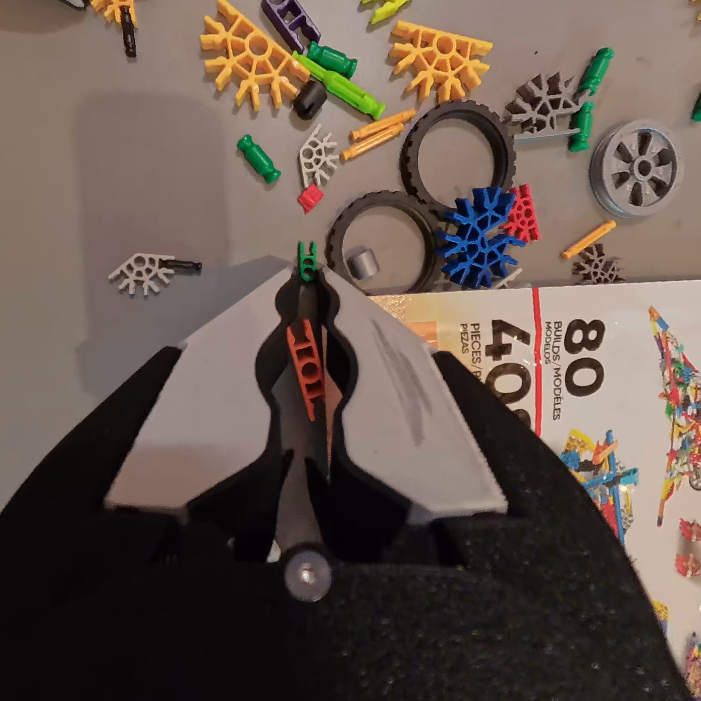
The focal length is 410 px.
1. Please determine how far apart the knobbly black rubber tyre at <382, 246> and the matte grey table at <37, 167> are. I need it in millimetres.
124
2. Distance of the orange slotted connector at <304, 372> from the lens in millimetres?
155
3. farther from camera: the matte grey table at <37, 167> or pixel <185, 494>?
matte grey table at <37, 167>
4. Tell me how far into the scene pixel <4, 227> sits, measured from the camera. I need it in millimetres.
122
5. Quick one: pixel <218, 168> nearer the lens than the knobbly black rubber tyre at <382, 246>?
yep
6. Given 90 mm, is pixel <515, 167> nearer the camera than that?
nope
